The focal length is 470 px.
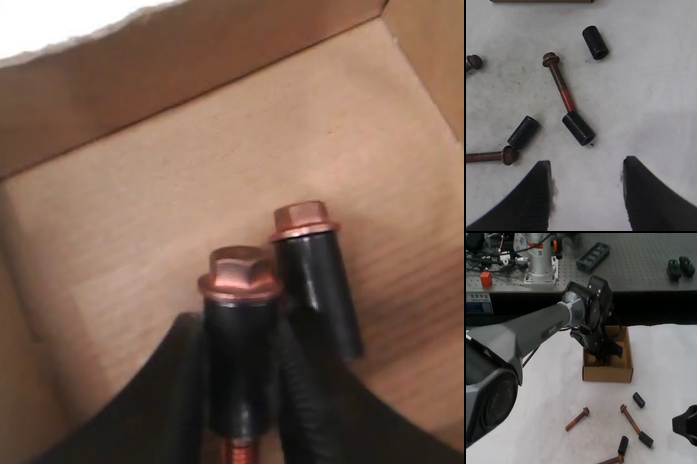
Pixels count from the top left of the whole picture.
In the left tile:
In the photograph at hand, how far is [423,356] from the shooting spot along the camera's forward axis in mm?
144

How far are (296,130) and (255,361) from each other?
0.080 metres

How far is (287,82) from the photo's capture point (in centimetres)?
15.4

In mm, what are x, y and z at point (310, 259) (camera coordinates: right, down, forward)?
(20, 7, 120)

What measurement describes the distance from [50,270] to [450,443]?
127mm

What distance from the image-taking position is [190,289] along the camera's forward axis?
143 millimetres

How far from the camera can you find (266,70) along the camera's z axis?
0.153 meters

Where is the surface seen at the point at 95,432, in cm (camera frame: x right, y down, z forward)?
(-1.9, 2.8, 6.9)

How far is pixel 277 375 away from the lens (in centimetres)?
10.6

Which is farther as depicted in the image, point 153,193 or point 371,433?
point 153,193

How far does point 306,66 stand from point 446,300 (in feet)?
0.282

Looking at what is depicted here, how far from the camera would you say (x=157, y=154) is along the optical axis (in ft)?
0.487

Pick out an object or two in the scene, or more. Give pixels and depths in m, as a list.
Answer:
- box floor (147, 203): 0.146 m

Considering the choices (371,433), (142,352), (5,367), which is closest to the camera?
(371,433)

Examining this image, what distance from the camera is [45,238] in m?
0.143

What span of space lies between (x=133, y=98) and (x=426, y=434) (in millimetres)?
108

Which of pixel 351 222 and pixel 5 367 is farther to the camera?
pixel 351 222

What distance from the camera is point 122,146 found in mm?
147
